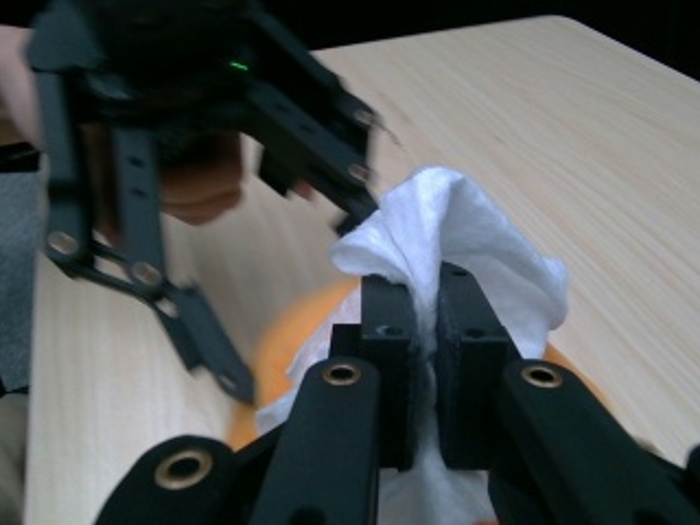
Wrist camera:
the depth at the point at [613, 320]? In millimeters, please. 259 millimeters
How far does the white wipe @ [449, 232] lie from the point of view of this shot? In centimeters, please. 10.4 centimeters
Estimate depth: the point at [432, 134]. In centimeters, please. 39.6 centimeters
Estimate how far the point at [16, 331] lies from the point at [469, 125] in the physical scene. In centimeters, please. 113.4 centimeters
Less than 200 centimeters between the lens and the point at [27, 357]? yes
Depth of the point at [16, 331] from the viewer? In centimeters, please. 109.5 centimeters
